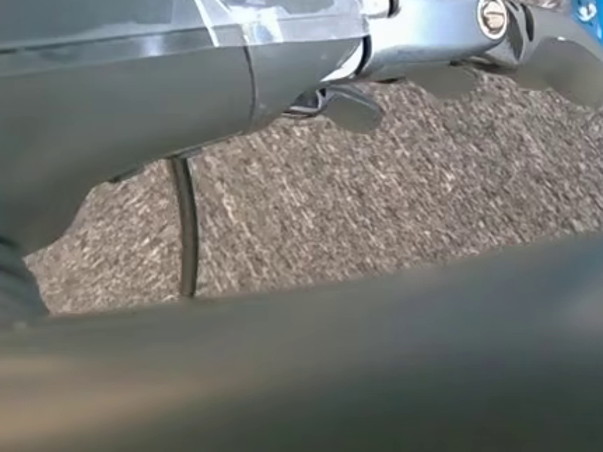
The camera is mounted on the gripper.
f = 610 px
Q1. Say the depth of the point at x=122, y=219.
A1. 86.5 centimetres

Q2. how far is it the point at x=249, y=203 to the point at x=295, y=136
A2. 10.2 centimetres

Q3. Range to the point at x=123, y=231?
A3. 86.2 centimetres

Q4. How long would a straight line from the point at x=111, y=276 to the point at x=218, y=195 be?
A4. 18.9 centimetres

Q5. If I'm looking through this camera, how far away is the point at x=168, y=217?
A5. 83.7 centimetres

